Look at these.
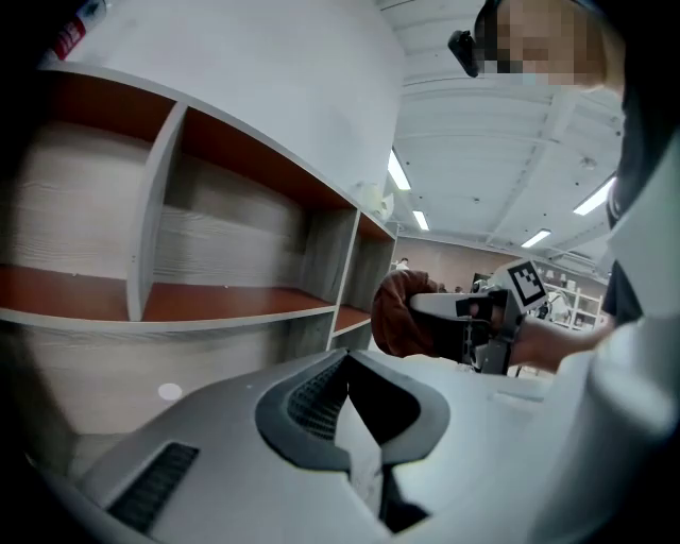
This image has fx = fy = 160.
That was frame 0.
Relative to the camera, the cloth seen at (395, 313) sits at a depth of 19.7 cm.
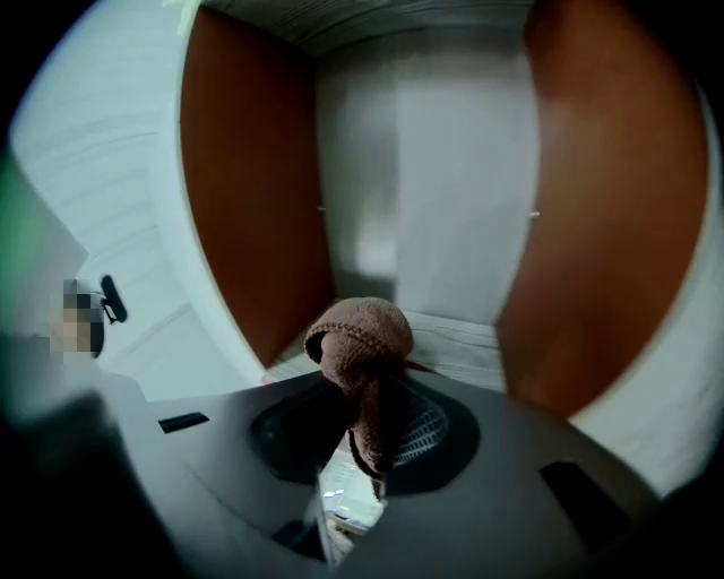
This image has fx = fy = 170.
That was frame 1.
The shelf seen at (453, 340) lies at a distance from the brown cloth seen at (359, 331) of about 11.7 cm.
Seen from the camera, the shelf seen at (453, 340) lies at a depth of 15.6 cm.
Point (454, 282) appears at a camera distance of 16.3 cm.
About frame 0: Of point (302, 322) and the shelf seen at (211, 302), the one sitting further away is point (302, 322).
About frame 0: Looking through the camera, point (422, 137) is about 162.8 cm away.
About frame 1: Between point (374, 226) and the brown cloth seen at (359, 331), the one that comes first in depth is the brown cloth seen at (359, 331).
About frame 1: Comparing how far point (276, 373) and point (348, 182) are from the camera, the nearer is point (276, 373).
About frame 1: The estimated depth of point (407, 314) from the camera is 19.9 cm.
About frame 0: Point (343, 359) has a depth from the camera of 9.7 cm.
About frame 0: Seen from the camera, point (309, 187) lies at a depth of 25.8 cm.
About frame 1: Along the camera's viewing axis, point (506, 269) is 13.4 cm out.
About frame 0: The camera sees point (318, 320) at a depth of 35.3 cm.
